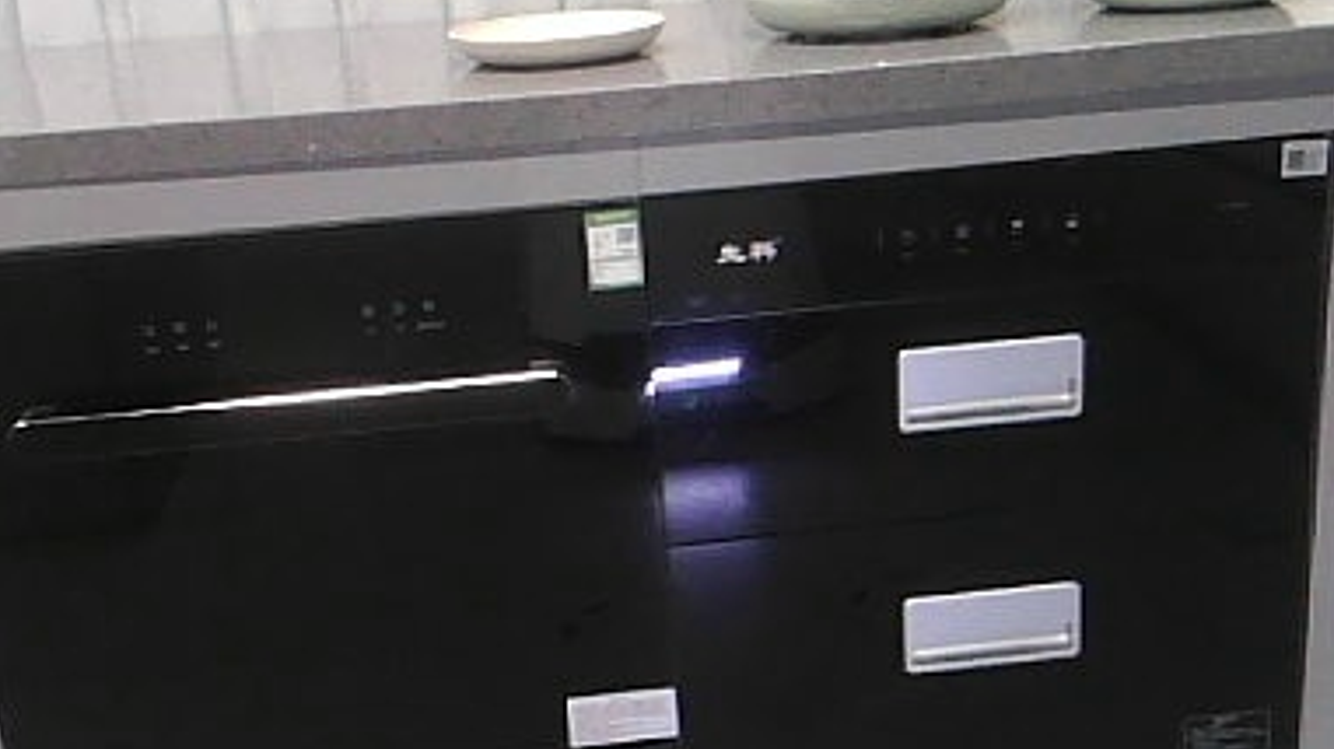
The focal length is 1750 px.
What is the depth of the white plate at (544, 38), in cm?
151.8
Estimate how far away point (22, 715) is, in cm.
158.8
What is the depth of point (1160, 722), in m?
1.729
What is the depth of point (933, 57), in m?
1.415
